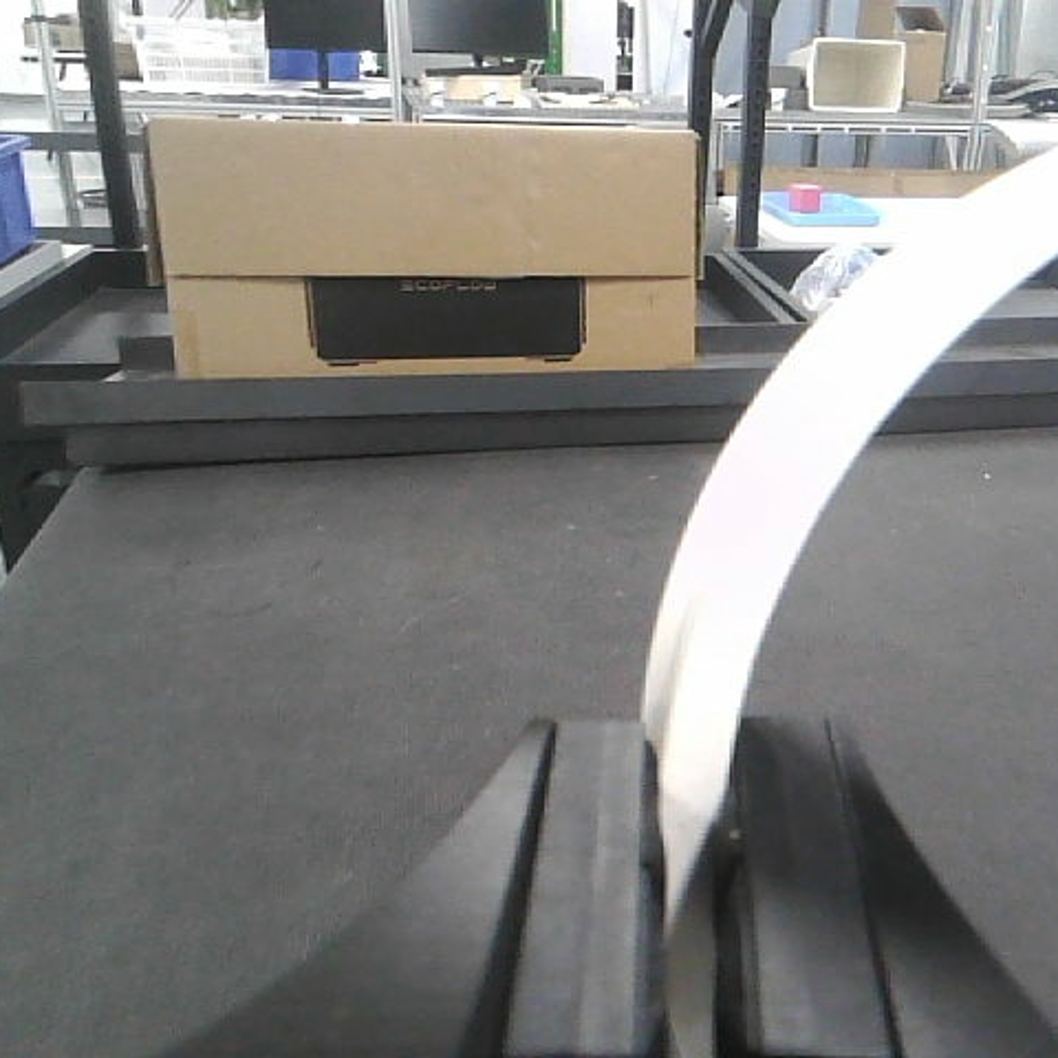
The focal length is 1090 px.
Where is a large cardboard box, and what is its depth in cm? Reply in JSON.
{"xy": [329, 247], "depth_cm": 91.6}
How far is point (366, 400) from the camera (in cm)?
94.4
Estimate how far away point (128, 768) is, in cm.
58.3
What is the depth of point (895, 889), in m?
0.081
